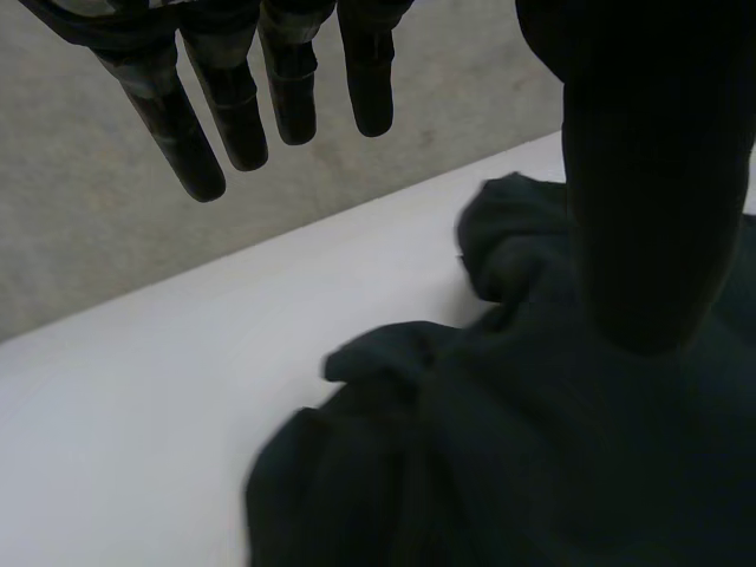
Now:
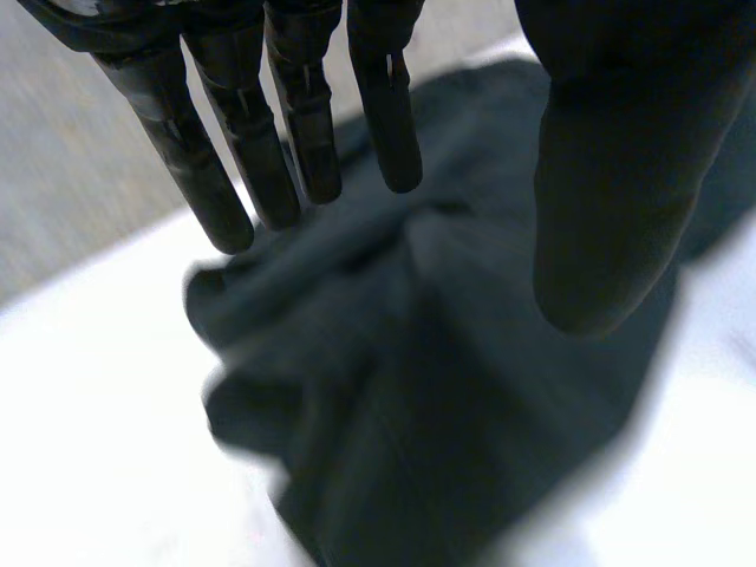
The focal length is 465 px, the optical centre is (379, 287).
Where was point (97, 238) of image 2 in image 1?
[99, 287]
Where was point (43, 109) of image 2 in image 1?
[71, 166]
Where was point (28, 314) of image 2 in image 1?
[17, 356]
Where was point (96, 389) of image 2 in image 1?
[60, 452]
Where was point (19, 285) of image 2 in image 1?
[16, 324]
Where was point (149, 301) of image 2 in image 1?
[133, 363]
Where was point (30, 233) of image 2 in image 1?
[36, 276]
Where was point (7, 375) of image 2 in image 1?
out of view
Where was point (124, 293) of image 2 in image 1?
[112, 350]
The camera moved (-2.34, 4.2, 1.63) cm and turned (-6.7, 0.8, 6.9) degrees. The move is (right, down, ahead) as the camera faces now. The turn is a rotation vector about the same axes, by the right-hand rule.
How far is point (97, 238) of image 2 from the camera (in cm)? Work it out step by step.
In image 1: (99, 287)
Lens distortion: small
Corrected for the turn = (99, 287) rotated by (6.7, -0.8, -6.9) degrees = (88, 267)
Disparity in y = 267 − 238 = 29 px
Pixels from centre = 267 − 287 = -20 px
Depth = (focal length × move down − pixels from centre × move ahead) ÷ disparity = (465 × 4.2 − (-20) × 1.63) ÷ 29 = (1953 − (-32.6)) ÷ 29 = 1985.6 ÷ 29 = 68.5 cm
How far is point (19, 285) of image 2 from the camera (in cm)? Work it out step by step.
In image 1: (16, 324)
Lens distortion: small
Corrected for the turn = (16, 324) rotated by (6.7, -0.8, -6.9) degrees = (12, 314)
Disparity in y = 314 − 285 = 29 px
Pixels from centre = 314 − 287 = 27 px
Depth = (focal length × move down − pixels from centre × move ahead) ÷ disparity = (465 × 4.2 − 27 × 1.63) ÷ 29 = (1953 − 44.01) ÷ 29 = 1908.99 ÷ 29 = 65.8 cm
